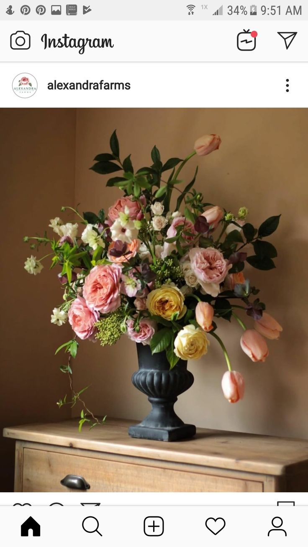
Work out how far the square vase foot is from the camera's viewpoint. Roughly is fine.
Answer:
7 ft
Camera-to-dresser drawer range? Roughly is fine.
Answer:
7 ft
For this image, determine the depth of the black urn vase. Roughly is fine.
Answer:
7 ft
i need the depth for the green leaf seen at column 186, row 191
Roughly is fine.
Answer:
7 ft
Now find how far the square vase foot seen at column 162, row 433 is from the green leaf seen at column 186, row 191. Roughly is fine.
Answer:
2 ft
Could you estimate how far the flower arrangement is from the camera? Roughly is fine.
Answer:
7 ft
distance camera pixel column 103, row 444
Roughly is fine.
Answer:
7 ft
